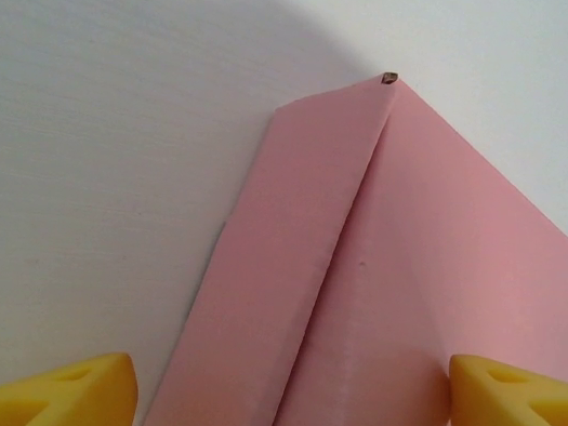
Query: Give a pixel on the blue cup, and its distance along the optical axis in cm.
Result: No blue cup visible.
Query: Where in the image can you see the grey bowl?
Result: Not in view.
